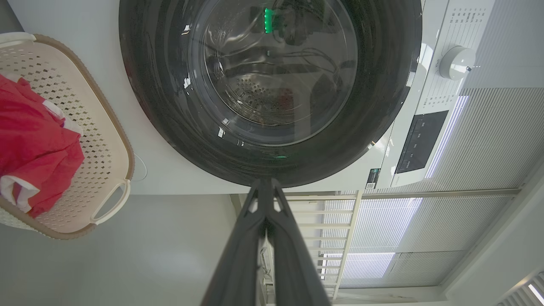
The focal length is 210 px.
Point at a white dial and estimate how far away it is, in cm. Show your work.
Location: (460, 58)
Endpoints: (453, 79), (462, 46)
Apparent span = √((462 - 453)² + (79 - 46)²) = 34 px
Physical span ≈ 5.5 cm
Distance = focal length · physical span / apparent span = 210 · 5.5 / 34 = 34.0 cm
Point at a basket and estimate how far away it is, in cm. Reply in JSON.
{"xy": [49, 63], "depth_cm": 32.0}
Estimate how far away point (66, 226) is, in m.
0.332
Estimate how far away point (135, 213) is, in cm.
64.6
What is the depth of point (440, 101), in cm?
40.4
